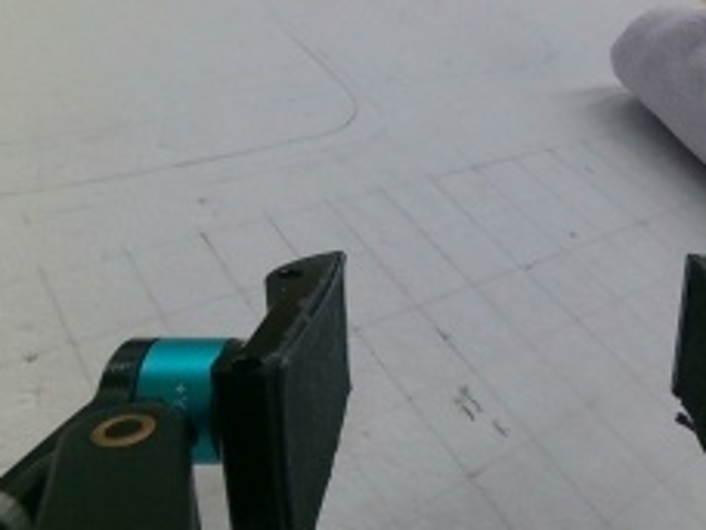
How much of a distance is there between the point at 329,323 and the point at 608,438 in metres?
0.093

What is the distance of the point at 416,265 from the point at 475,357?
0.118 ft

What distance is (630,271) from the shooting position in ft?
0.671

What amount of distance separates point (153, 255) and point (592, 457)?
12.0cm

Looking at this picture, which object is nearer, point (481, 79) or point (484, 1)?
point (481, 79)

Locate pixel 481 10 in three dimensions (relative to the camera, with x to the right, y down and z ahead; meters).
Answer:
(0.069, -0.135, 0.352)

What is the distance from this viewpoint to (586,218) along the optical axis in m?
0.222

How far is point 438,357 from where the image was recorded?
16.7cm

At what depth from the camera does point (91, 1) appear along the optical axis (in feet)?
0.927

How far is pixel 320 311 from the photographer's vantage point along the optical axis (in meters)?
0.091

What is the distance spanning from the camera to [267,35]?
28.6 centimetres

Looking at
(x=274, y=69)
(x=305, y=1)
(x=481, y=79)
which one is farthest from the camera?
(x=305, y=1)

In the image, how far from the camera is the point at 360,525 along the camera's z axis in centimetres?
13.2

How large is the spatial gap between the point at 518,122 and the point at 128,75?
0.475ft

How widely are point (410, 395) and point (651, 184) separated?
0.486 feet

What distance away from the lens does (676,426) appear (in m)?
0.160

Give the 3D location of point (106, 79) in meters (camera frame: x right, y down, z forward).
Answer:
(-0.082, -0.063, 0.241)

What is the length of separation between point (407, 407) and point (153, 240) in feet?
0.266

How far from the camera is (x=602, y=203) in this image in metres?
0.231

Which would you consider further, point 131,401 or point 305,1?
point 305,1

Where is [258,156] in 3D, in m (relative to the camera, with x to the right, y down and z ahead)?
(-0.029, -0.034, 0.221)

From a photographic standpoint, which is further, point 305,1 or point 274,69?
point 305,1

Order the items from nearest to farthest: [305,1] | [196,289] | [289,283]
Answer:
[289,283], [196,289], [305,1]
